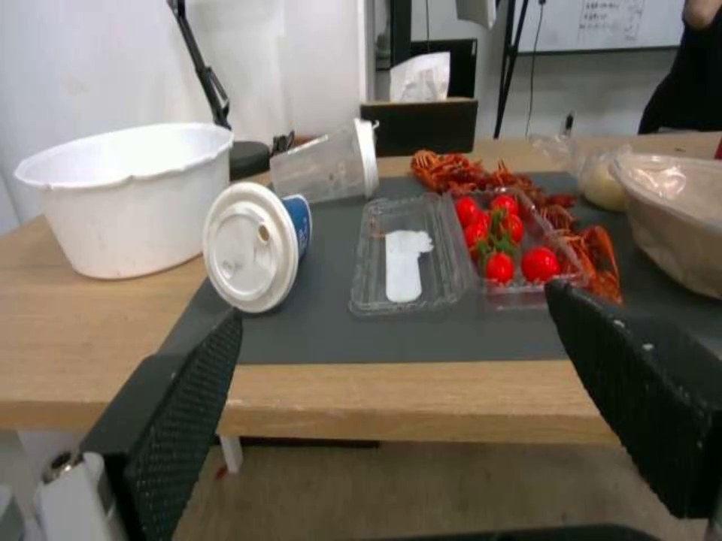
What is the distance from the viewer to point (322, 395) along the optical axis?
268 mm

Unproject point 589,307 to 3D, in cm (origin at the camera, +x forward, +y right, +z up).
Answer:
(9.9, 6.2, -0.7)

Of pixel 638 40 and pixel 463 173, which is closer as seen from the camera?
pixel 463 173

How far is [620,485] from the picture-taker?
1.089 m

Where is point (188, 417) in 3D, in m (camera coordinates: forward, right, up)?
(0.086, -0.040, -0.025)

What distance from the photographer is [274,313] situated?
13.66 inches

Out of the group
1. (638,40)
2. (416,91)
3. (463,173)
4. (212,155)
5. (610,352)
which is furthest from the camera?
(638,40)

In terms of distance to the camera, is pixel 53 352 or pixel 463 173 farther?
pixel 463 173

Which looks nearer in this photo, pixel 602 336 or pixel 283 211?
pixel 602 336

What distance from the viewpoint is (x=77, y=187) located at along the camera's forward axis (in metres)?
0.351

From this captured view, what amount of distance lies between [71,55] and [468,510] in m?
1.325

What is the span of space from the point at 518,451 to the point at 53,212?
1.254 m

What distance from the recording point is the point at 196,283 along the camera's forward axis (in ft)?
1.319

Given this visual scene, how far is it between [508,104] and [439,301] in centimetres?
276.7

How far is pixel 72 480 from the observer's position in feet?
0.201

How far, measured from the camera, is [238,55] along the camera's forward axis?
31.74 inches

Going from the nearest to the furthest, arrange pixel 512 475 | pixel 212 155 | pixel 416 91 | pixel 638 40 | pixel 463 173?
pixel 212 155, pixel 463 173, pixel 416 91, pixel 512 475, pixel 638 40

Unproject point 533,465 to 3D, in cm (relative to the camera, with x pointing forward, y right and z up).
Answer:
(114.8, 54.5, -44.8)

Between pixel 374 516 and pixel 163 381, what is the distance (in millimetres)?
1089

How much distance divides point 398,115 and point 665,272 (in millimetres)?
480

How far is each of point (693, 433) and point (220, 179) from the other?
459mm

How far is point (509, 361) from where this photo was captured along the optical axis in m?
0.285

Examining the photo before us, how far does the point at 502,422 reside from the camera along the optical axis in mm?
248
